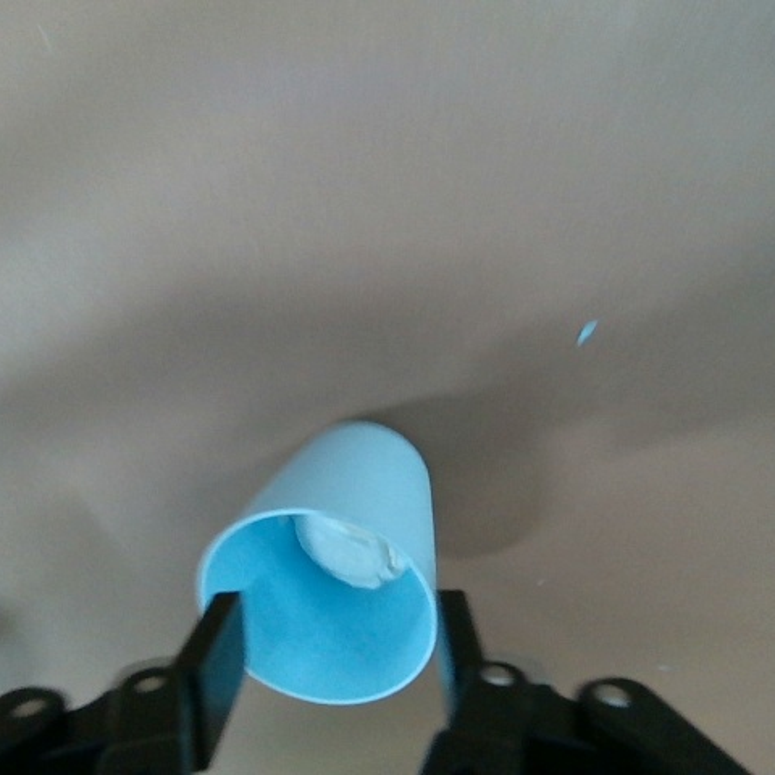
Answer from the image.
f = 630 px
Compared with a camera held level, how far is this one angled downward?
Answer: about 67°
